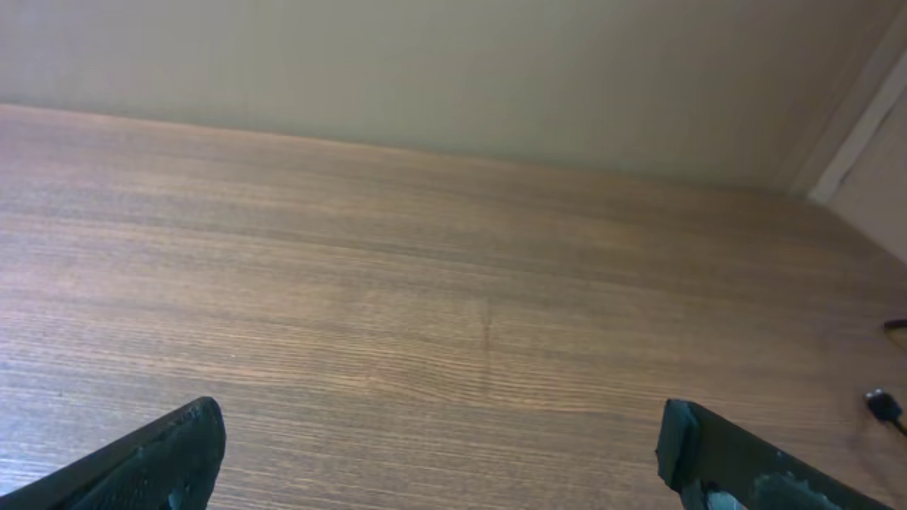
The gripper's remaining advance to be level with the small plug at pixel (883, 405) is 170 millimeters.
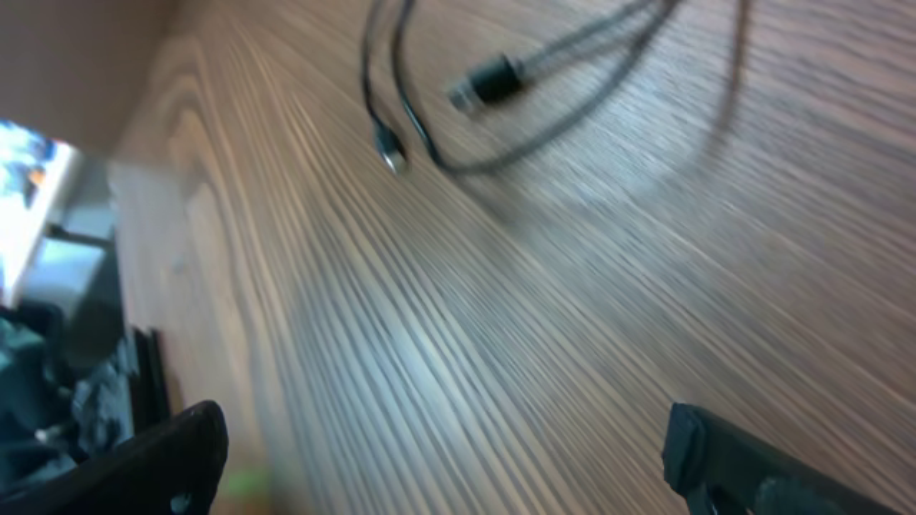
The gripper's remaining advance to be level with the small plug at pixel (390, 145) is 154 millimeters.
